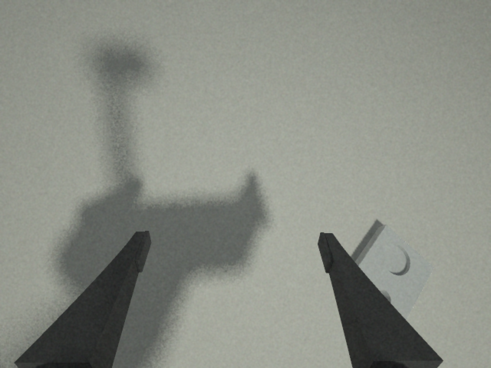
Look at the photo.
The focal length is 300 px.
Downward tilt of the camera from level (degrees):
64
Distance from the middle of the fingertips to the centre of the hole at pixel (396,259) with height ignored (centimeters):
15
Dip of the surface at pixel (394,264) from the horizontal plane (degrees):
0
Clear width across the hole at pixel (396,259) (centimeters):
3
